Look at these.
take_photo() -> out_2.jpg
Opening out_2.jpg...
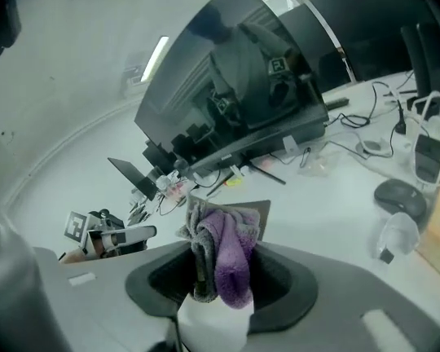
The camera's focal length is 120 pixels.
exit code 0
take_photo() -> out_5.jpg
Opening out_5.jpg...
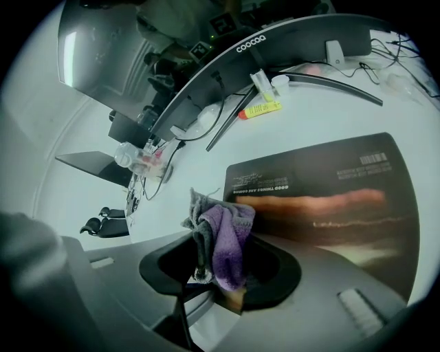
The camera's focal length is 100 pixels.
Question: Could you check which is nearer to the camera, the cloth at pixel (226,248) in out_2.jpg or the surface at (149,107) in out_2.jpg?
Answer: the cloth at pixel (226,248) in out_2.jpg

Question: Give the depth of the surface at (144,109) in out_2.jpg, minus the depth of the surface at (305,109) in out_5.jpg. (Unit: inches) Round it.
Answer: 12 in

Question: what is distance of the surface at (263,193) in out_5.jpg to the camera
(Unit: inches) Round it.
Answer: roughly 5 in

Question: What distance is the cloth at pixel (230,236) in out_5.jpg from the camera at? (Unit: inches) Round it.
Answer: roughly 3 in

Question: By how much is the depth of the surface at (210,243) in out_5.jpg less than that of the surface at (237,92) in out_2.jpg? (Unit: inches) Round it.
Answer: 7 in

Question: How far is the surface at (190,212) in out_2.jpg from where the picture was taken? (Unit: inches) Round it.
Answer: roughly 4 in

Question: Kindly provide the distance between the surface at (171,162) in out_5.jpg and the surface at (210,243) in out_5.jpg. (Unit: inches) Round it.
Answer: roughly 14 in

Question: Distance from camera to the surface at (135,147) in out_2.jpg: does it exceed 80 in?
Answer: yes

